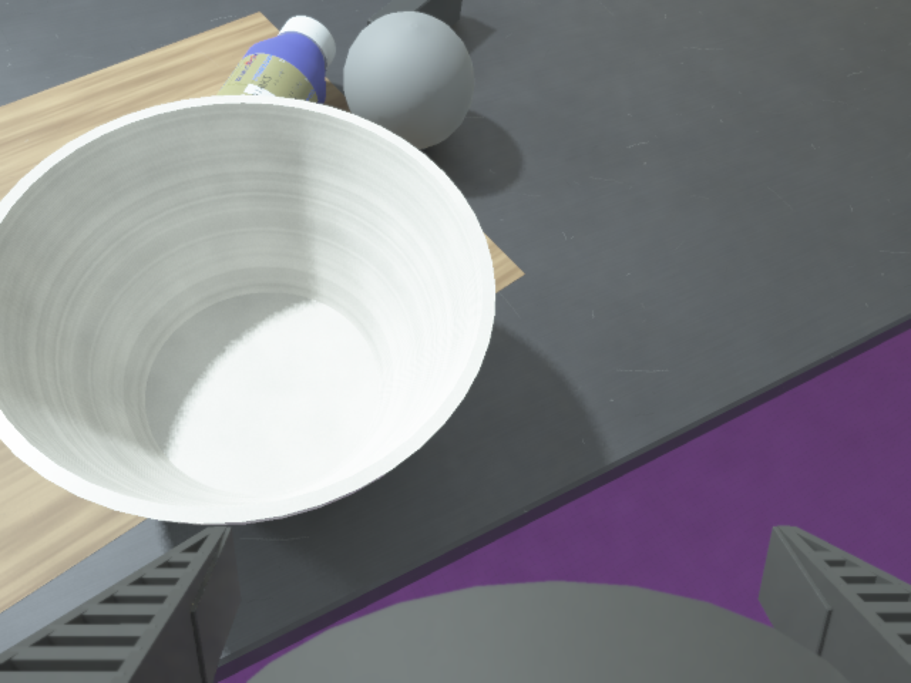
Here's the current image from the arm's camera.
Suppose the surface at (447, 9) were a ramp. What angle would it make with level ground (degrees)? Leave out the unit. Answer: 90
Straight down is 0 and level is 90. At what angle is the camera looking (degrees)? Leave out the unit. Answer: 32
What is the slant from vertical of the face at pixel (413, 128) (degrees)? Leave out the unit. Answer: 1
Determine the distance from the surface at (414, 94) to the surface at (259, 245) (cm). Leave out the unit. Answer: 10
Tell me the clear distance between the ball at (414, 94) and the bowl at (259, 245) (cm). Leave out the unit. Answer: 7
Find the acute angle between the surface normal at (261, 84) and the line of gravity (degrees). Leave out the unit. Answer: 7
